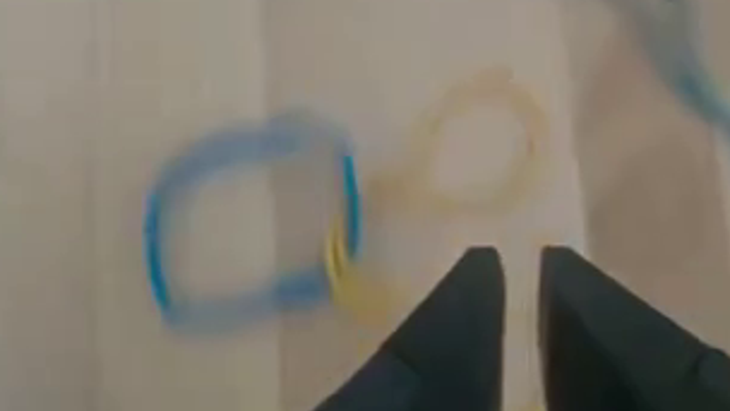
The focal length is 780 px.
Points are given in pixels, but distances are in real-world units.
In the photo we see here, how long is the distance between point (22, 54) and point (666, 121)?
0.619 ft

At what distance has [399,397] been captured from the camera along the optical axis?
0.068m

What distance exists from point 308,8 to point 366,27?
1.8cm

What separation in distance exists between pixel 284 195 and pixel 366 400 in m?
0.156

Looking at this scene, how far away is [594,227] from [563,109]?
0.122ft

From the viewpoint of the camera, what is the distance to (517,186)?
230mm

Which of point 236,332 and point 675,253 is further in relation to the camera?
point 675,253

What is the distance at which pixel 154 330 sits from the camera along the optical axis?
0.693 ft

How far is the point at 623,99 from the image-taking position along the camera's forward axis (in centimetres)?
23.8

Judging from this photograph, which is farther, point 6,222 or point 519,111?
point 519,111

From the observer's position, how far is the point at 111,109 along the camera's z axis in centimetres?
21.6

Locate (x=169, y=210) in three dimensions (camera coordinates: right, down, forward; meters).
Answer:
(-0.052, 0.001, 0.215)

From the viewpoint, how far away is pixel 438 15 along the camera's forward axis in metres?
0.233

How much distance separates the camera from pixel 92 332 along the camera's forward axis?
0.686 feet

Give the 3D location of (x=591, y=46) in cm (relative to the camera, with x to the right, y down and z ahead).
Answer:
(7.1, -5.0, 23.9)

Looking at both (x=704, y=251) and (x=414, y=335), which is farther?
(x=704, y=251)

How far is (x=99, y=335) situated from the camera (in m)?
0.209
